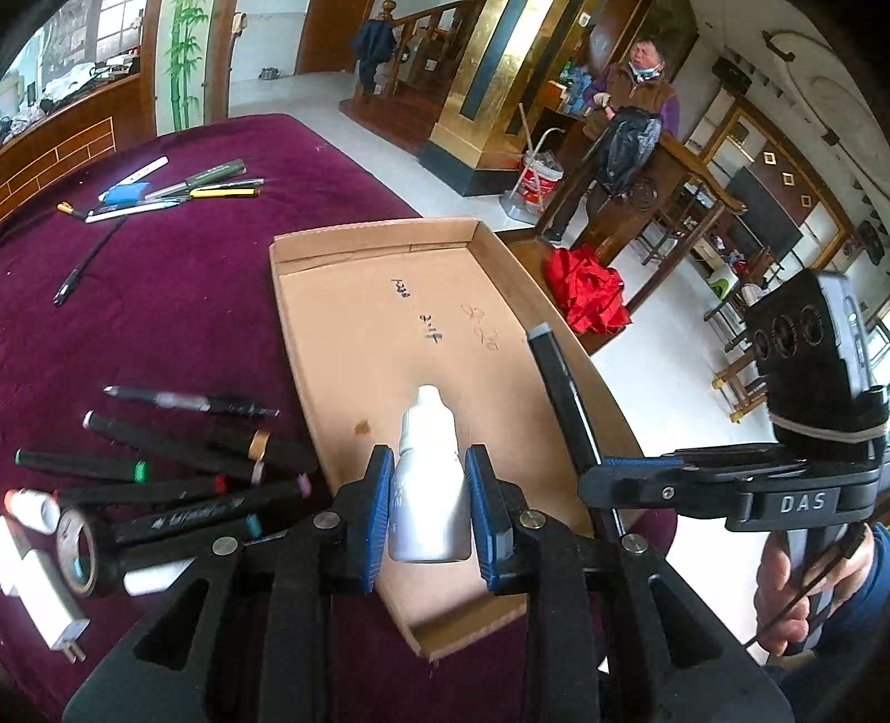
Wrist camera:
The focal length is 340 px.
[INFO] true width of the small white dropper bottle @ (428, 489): 23 millimetres
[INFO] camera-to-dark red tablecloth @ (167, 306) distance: 227 millimetres
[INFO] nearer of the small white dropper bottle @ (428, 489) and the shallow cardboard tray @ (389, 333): The small white dropper bottle
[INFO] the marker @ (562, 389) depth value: 142 millimetres
